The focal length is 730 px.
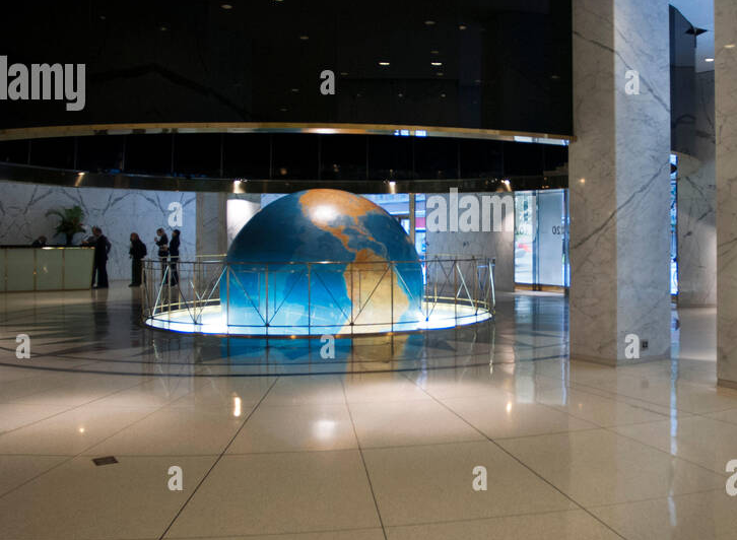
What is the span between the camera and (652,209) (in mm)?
8180

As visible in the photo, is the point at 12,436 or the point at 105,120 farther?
the point at 105,120

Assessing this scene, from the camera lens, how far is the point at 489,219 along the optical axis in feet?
66.3

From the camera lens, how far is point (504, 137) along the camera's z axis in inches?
334

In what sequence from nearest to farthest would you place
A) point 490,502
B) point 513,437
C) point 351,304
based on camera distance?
point 490,502 → point 513,437 → point 351,304

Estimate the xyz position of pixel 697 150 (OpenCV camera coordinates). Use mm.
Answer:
(7078, -2568, 14776)

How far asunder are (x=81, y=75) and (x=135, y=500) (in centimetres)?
569

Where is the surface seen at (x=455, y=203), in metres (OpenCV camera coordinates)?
(2.50, -1.88, 20.47)

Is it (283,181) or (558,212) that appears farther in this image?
(558,212)

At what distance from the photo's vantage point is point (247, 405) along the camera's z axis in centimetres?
630

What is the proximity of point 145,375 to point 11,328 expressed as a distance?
16.5 feet

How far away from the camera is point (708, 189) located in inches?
589

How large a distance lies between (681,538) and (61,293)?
56.6 feet

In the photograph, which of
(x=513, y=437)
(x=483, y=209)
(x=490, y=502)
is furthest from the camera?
(x=483, y=209)

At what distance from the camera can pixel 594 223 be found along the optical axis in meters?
8.24

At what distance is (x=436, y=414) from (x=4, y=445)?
298cm

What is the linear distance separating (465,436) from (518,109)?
4610mm

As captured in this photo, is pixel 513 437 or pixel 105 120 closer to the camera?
pixel 513 437

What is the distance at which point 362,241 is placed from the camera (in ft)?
35.7

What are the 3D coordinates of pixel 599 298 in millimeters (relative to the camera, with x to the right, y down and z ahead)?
(2677, 338, 8138)

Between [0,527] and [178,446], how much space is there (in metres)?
1.44

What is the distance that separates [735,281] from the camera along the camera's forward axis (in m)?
6.60

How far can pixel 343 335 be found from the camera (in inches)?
402
